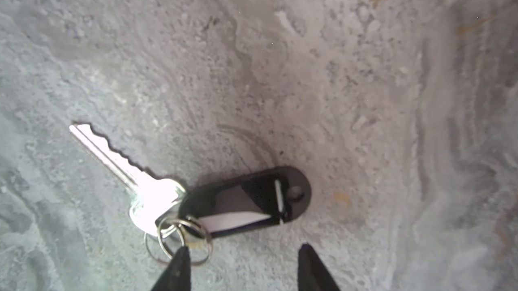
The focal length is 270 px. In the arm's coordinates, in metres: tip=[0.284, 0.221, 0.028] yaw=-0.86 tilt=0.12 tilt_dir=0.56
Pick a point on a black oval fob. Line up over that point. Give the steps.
Black oval fob: at (261, 199)
Spot straight below the gripper: (239, 229)
Gap right in the picture ~ 0.009 m
Gap up in the picture ~ 0.013 m
Picture right, in the arm's axes = (cos(yaw), sin(yaw)) = (cos(-0.86), sin(-0.86)) = (0.652, -0.758)
Picture up, in the arm's axes = (-sin(yaw), cos(yaw)) = (0.758, 0.652)
Move = gap right * picture right + gap up * picture up = 0.009 * (0.652, -0.758) + 0.013 * (0.758, 0.652) = (0.016, 0.002) m
Goal = tip + move = (0.284, 0.221) + (0.016, 0.002) = (0.300, 0.223) m
Distance to move = sqrt(0.016**2 + 0.002**2) = 0.016 m
Lined up already (within 0.02 m)? 0.016 < 0.02, so yes
